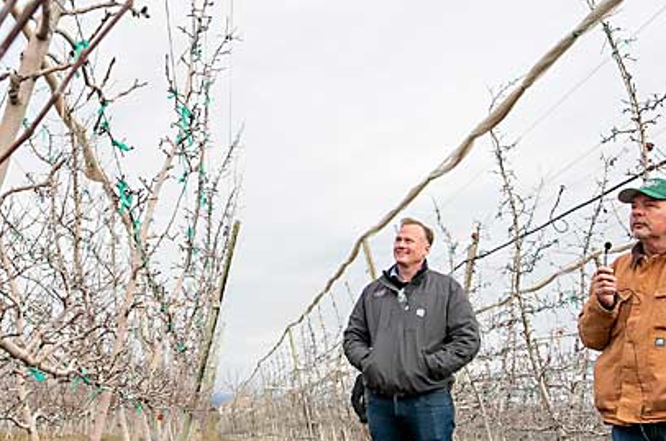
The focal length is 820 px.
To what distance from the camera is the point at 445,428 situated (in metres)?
4.95

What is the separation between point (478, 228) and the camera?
31.6 ft

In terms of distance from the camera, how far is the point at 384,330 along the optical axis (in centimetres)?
514

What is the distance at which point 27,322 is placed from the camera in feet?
11.6

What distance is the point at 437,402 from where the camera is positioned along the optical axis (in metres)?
4.99

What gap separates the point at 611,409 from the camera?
4.12 metres

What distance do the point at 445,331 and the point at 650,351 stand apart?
1296 millimetres

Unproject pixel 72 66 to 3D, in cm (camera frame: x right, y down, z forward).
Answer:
(-36, -21, 108)

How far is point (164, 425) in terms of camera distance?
40.4 feet

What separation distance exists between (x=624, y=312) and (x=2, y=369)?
289 centimetres

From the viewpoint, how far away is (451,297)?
5.14 m

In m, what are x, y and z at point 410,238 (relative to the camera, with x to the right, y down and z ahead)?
(0.44, 0.11, 5.30)

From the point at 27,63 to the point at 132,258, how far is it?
2.87 meters

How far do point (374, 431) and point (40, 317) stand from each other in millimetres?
2281

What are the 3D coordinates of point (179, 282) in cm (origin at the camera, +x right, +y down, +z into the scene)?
(-160, 64, 831)

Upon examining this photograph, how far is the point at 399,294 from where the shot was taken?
5.29 metres
